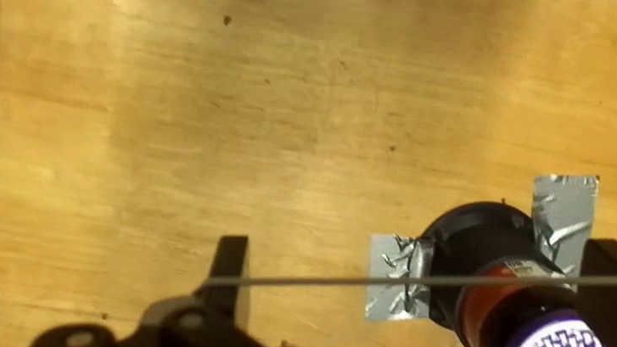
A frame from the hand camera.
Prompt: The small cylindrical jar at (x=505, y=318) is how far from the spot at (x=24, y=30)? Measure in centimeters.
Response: 34.2 centimeters or so.

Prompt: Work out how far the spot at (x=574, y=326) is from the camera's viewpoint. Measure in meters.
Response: Close to 0.327 meters.

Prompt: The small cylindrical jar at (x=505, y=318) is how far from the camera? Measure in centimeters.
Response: Approximately 34.8 centimeters.

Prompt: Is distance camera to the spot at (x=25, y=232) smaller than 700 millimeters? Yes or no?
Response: yes

